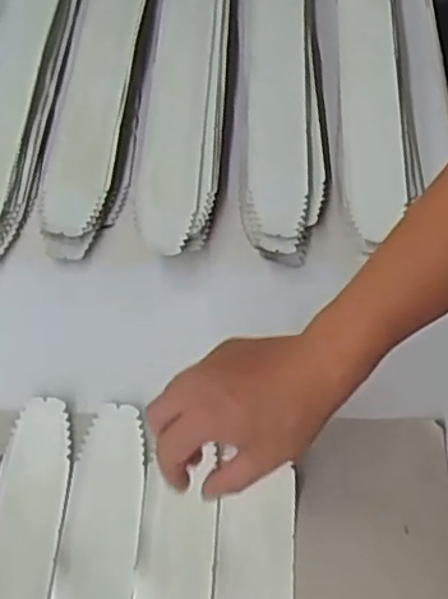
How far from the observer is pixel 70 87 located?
2.169 ft

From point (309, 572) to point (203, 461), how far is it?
0.133 meters

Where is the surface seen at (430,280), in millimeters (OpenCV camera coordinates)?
(117, -11, 409)

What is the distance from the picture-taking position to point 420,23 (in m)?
0.749

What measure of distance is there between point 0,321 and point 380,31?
0.477 m

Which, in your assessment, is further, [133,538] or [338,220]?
[338,220]

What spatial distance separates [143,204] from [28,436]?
0.209m

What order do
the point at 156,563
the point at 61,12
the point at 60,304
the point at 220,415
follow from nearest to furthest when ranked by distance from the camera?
the point at 220,415
the point at 156,563
the point at 60,304
the point at 61,12

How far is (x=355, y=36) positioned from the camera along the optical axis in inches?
28.38

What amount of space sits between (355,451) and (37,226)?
0.315m

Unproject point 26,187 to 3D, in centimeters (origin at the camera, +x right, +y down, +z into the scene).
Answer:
(-17.6, -10.0, 63.9)

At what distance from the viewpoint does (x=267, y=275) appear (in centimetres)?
61.4

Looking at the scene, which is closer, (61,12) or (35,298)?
(35,298)

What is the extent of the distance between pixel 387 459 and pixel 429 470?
3.2cm

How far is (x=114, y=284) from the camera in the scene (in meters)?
0.595

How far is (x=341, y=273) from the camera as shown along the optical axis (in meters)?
0.608

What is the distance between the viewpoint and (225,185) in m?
0.634

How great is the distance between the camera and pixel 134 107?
2.217ft

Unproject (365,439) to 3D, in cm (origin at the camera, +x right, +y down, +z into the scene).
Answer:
(10.8, 10.6, 56.2)

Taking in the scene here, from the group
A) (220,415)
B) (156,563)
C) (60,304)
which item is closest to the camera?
(220,415)

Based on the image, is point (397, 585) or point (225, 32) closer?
point (397, 585)

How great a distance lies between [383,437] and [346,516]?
0.064 meters

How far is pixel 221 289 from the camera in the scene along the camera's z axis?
606 mm
